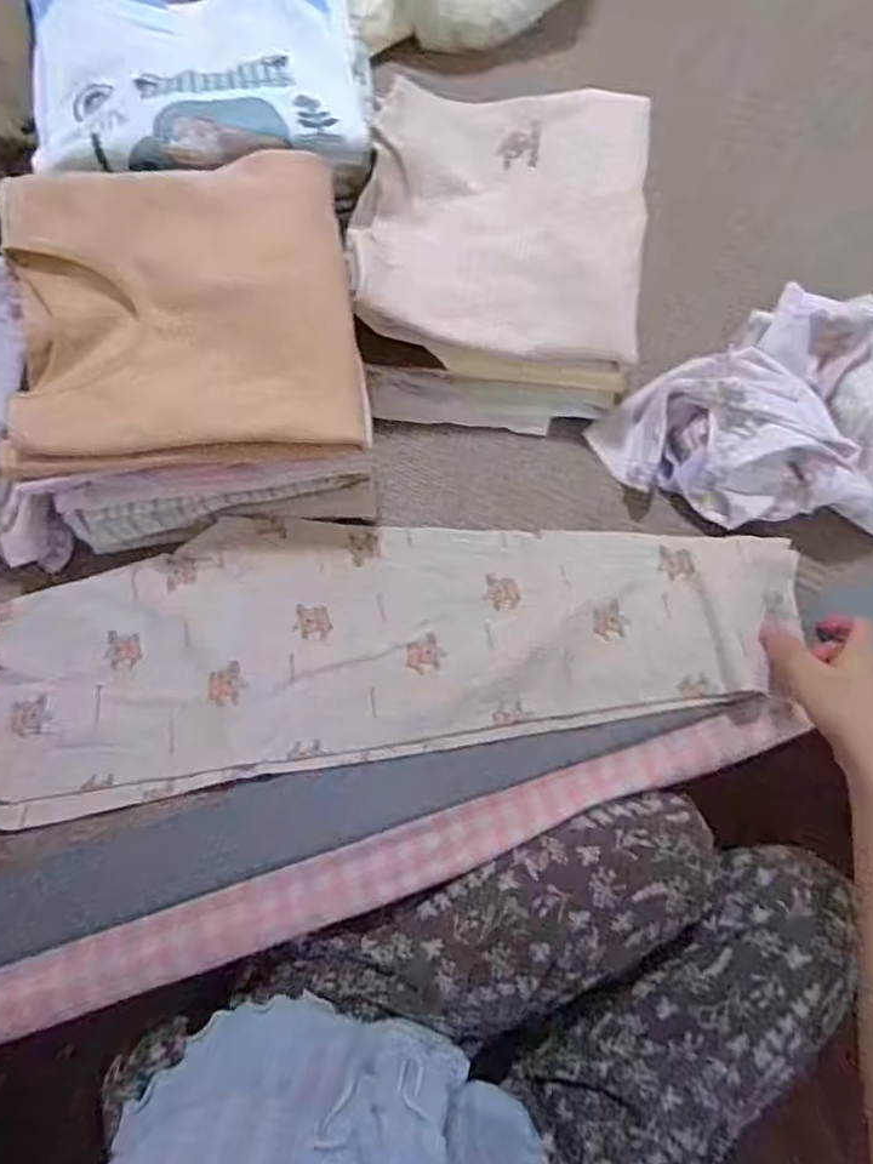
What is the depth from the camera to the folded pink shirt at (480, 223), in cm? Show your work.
Opposite edges: (347, 228), (646, 226)
Physical size parallel to the image plane ≈ 23.8 cm
Apparent size = √((646 − 347)² + (228 − 226)²) = 299 px
Focal length ≈ 730 px
Distance = focal length × physical size / apparent size = 730 × 23.8 / 299 = 58.1 cm
